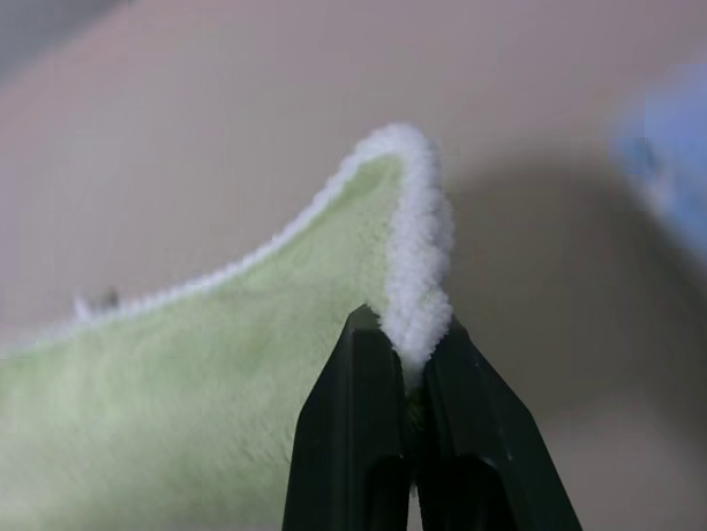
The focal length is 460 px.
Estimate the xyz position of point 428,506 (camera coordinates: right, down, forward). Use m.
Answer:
(0.012, 0.037, 0.071)

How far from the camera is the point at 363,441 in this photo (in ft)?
0.20

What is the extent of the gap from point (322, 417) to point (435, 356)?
0.02 m

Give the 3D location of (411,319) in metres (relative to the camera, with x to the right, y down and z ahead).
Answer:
(0.010, 0.009, 0.077)

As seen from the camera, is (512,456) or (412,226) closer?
(512,456)

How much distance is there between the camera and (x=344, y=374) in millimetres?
71

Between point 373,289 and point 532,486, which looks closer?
point 532,486

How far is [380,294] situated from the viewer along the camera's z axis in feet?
0.27

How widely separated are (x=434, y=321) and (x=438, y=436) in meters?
0.02

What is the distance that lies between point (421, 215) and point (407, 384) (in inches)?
1.49

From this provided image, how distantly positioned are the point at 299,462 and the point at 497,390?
31mm

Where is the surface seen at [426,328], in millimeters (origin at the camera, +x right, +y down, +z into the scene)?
(12, 10, 75)

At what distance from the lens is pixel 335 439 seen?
0.06 meters

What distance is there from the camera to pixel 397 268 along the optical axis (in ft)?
0.28

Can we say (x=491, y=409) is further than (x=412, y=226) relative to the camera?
No

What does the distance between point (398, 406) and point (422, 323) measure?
0.052 feet

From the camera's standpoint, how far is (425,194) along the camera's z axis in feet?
0.33

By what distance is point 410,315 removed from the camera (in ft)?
0.26

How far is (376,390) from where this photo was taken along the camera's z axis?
0.220ft

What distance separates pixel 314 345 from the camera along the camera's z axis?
0.11 m
